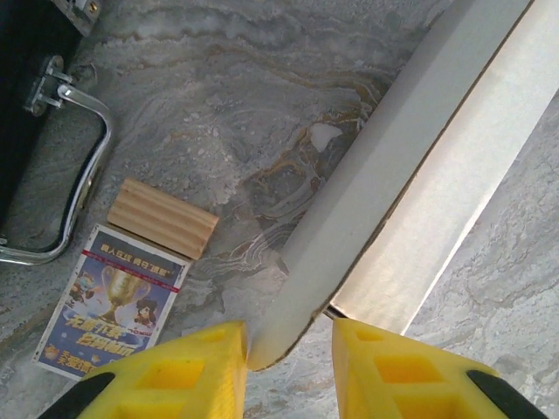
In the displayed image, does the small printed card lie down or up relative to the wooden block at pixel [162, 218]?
Down.
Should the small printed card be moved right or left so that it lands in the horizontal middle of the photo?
Right.
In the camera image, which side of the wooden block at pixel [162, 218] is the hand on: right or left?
Right.
